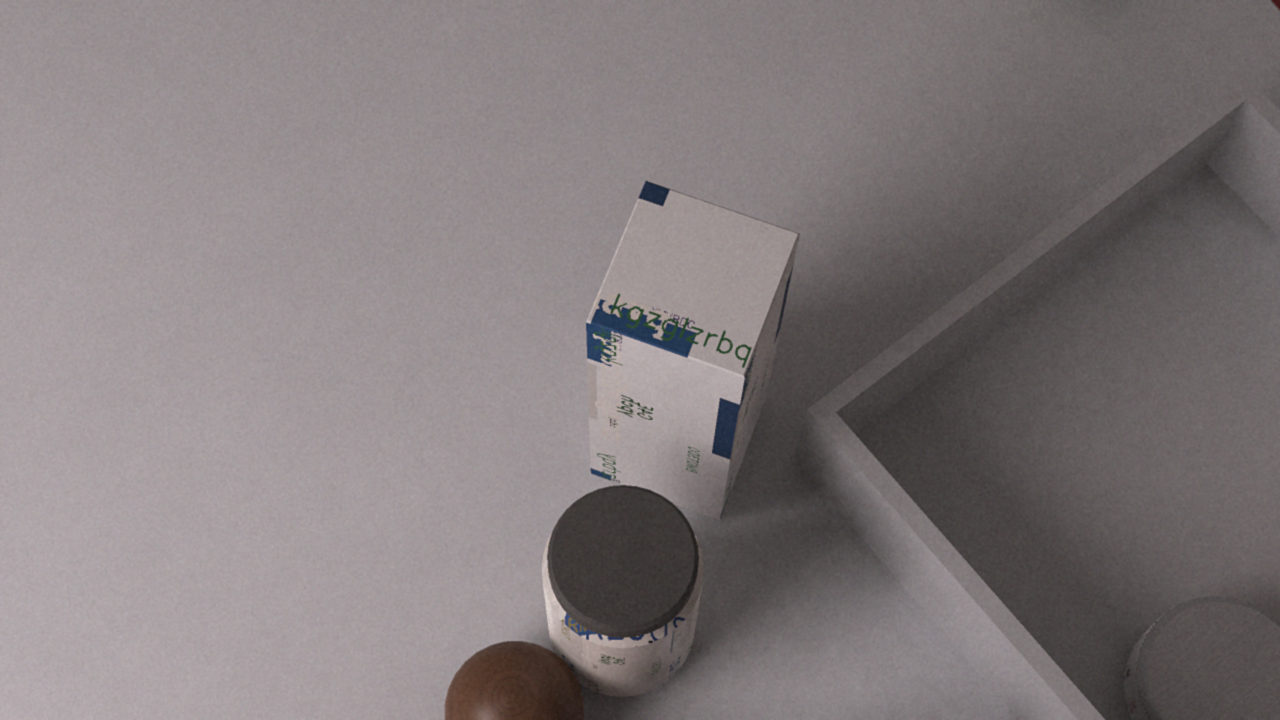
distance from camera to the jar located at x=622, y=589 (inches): 34
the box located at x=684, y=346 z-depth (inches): 32
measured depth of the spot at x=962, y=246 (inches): 42
